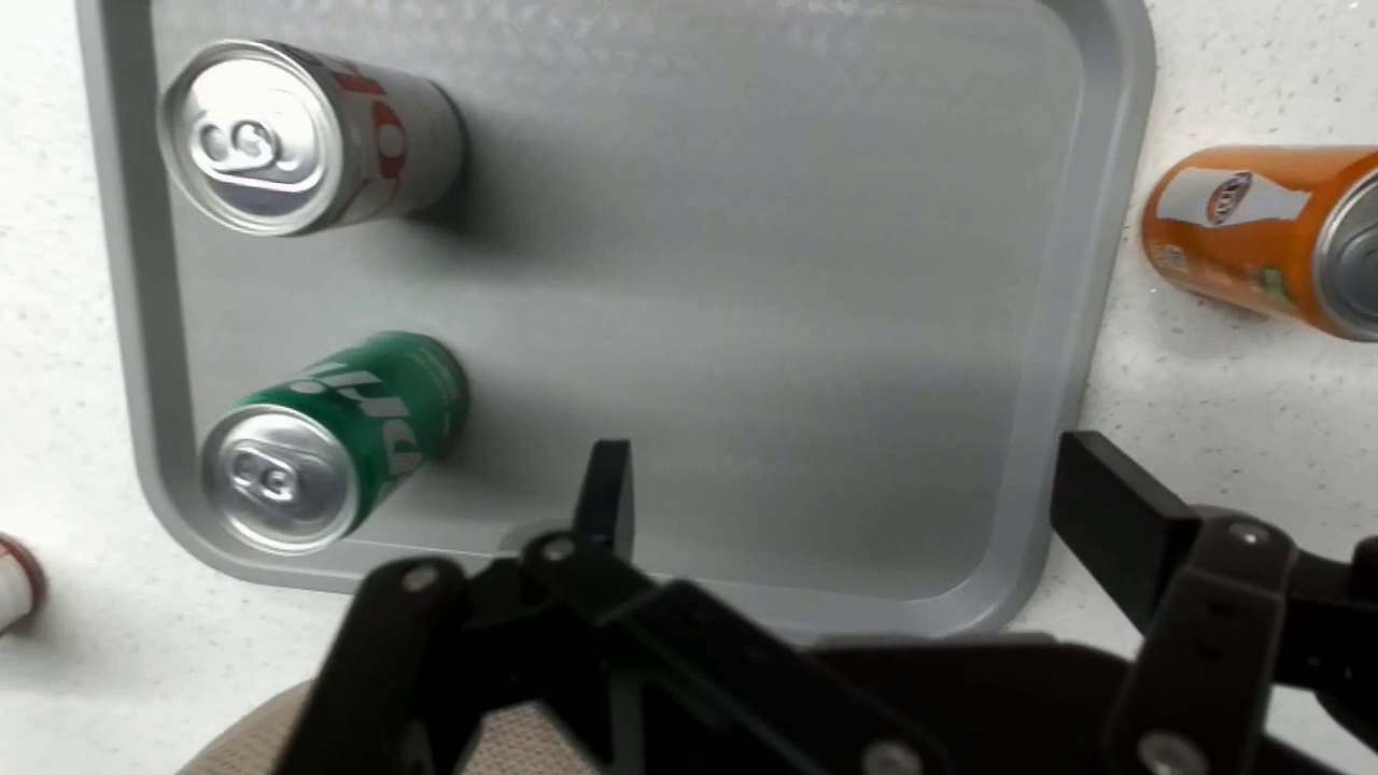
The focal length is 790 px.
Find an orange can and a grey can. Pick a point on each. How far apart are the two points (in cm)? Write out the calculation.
Orange can: at (1239, 227), depth ≈ 25.3 cm
Grey can: at (399, 141), depth ≈ 26.0 cm
Offset across the image ≈ 27.5 cm
Depth offset = 26.0 - 25.3 = 0.7 cm
Total distance = √(offset across the image² + depth offset²) = √(27.5² + 0.7²) = 27.5 cm
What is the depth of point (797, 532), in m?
0.366
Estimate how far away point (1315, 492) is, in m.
0.345
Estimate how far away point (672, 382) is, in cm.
34.9
